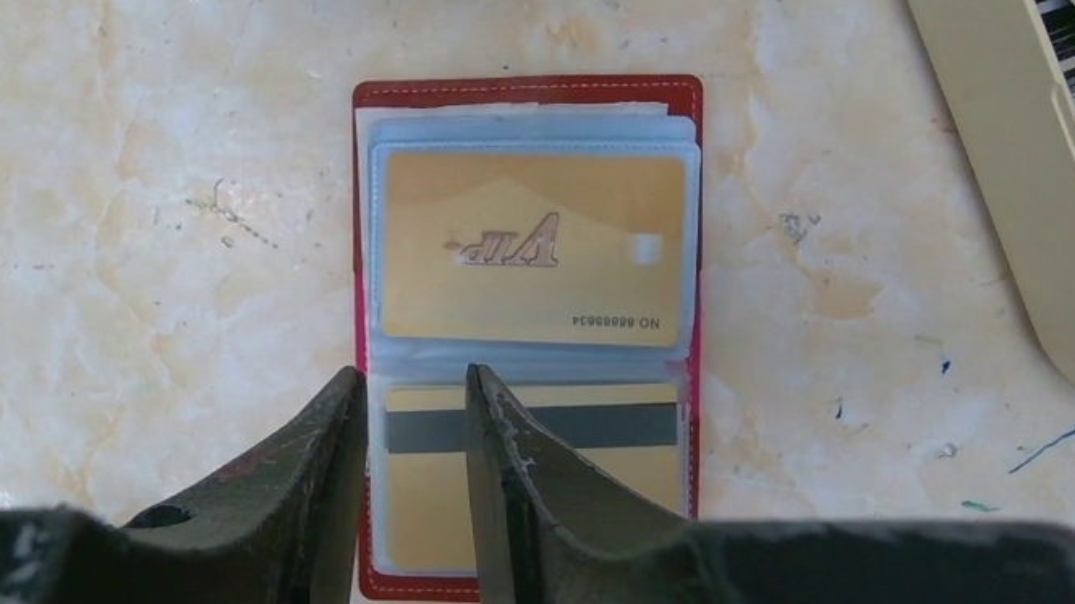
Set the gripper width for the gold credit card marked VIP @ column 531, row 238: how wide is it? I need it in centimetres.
5.4cm
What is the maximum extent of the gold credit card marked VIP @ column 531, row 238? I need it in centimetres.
8.7cm
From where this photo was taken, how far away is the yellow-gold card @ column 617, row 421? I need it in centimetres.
20.6cm
